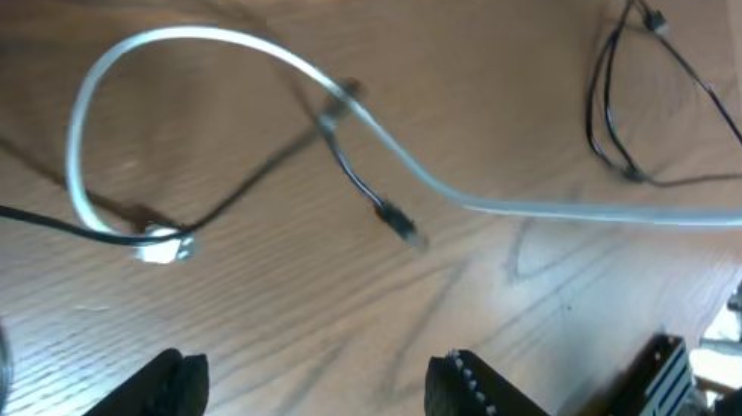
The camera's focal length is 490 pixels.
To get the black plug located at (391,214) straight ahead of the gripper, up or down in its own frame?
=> down
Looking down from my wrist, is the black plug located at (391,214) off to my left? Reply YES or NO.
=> NO
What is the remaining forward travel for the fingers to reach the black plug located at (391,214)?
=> 0.192 metres
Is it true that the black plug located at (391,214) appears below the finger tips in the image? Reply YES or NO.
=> NO
